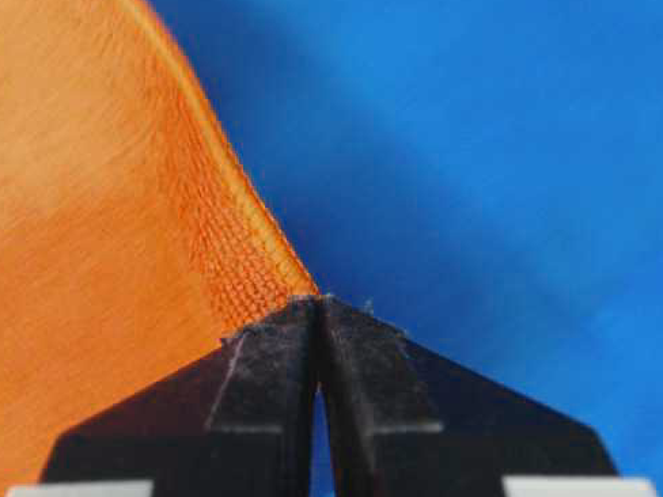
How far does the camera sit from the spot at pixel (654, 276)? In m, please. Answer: About 0.216 m
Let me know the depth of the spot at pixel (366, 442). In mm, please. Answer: About 92 mm
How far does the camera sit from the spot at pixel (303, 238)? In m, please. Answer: About 0.226 m
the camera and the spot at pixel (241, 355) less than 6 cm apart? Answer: No
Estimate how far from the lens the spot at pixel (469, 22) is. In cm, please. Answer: About 23.6 cm
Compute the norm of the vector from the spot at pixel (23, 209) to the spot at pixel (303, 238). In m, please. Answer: About 0.070 m
